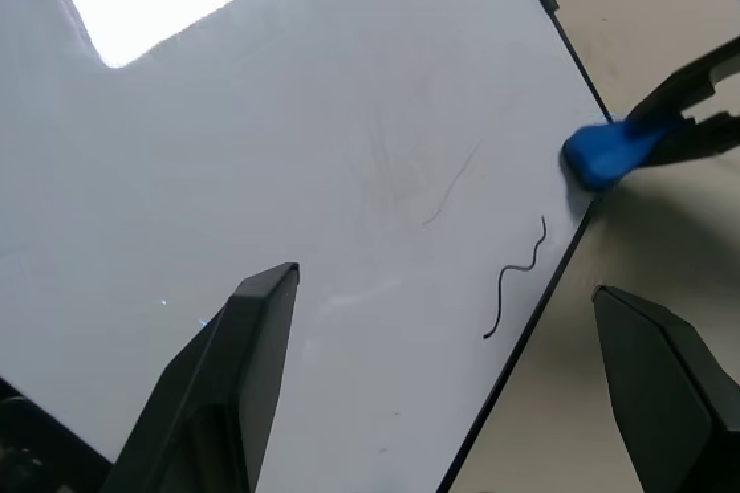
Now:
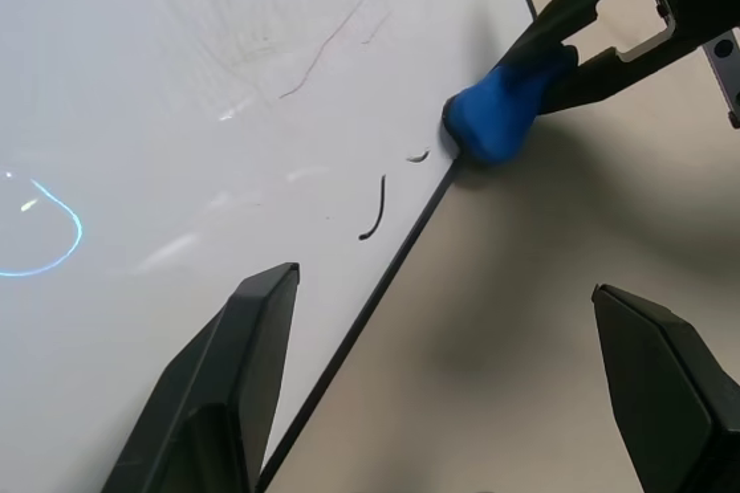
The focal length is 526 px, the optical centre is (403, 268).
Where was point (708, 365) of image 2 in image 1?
on the gripper
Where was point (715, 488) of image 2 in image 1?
on the gripper
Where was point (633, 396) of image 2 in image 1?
on the gripper
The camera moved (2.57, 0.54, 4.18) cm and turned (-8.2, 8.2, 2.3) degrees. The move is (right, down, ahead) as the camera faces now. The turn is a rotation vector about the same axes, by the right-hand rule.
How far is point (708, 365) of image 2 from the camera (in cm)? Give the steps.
In image 1: it moves with the camera, so can't triangulate
Estimated depth ~ 8.9 cm
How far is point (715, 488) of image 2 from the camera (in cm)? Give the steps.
In image 1: it moves with the camera, so can't triangulate
Estimated depth ~ 8.4 cm
